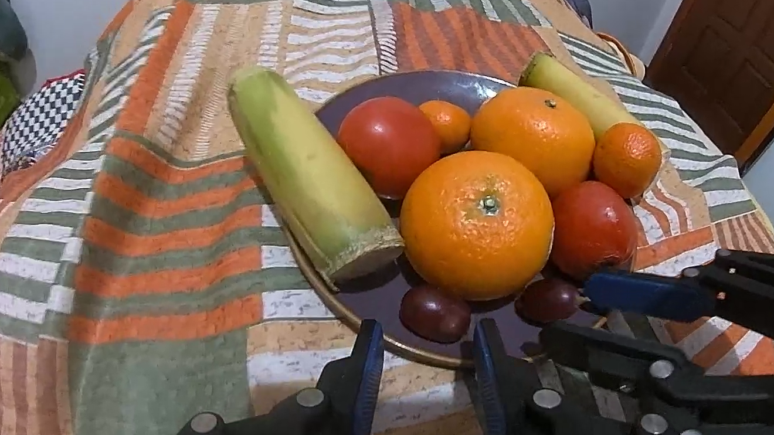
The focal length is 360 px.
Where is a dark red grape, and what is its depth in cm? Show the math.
Position in the image: (437, 316)
Edge pixels: (424, 338), (445, 292)
Apparent size = sqrt((445 - 424)**2 + (338 - 292)**2) = 51 px
Actual size ~ 1.9 cm
Depth = focal length * actual size / apparent size = 360 * 1.9 / 51 = 13.4 cm
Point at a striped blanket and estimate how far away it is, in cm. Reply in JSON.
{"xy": [135, 293], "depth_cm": 13.1}
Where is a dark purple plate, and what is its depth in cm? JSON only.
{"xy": [376, 295], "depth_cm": 14.5}
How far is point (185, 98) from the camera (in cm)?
18.4
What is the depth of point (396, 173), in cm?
15.5
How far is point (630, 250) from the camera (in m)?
0.149
